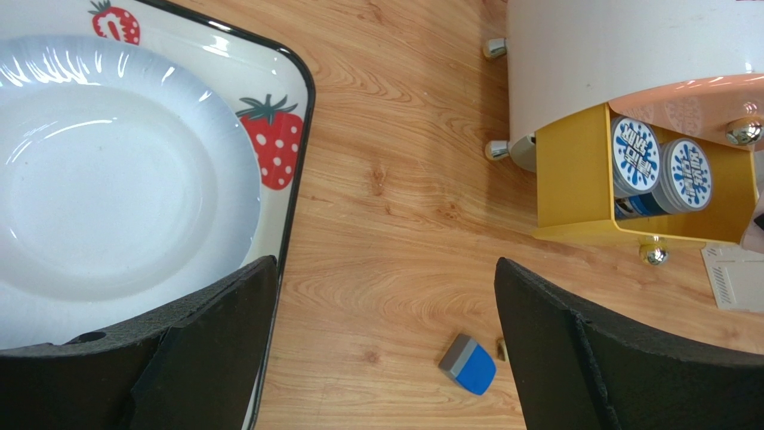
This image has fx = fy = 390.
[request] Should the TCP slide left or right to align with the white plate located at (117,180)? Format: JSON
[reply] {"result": "left"}
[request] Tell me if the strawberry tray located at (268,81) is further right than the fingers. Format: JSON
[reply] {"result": false}
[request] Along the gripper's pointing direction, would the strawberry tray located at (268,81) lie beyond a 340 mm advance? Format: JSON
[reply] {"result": false}
